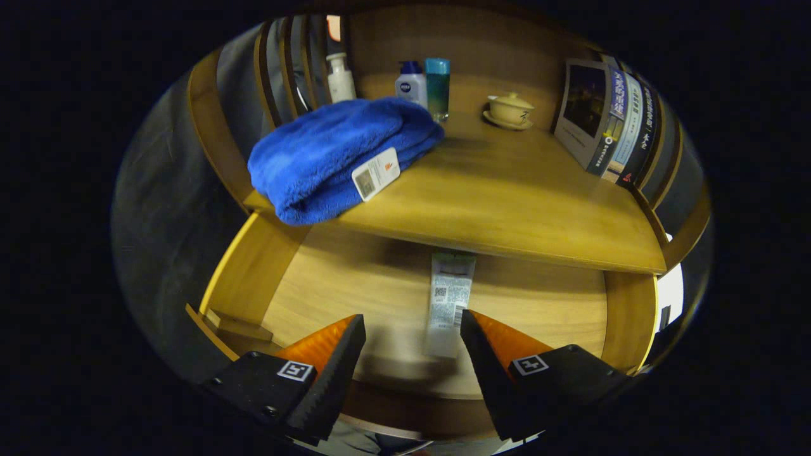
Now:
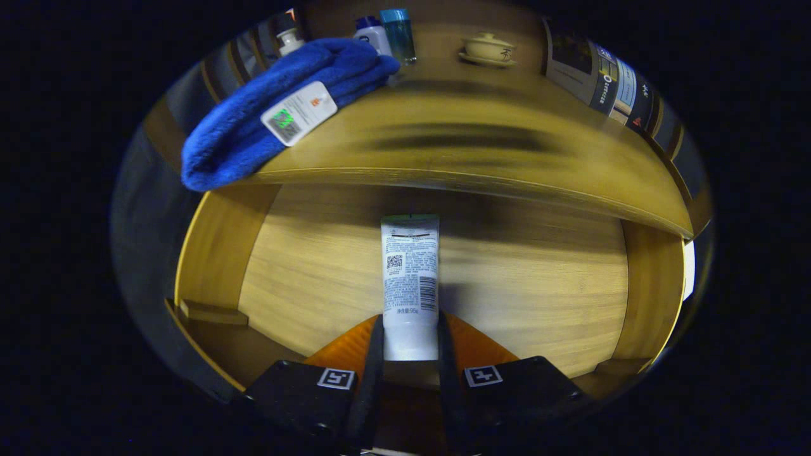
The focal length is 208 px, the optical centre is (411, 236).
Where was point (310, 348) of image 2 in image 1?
hidden
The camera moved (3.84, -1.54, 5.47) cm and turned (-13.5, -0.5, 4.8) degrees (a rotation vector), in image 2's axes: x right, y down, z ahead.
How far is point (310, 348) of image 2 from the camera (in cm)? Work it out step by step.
Same point in image 1: hidden, so can't triangulate
Depth ≈ 16.9 cm
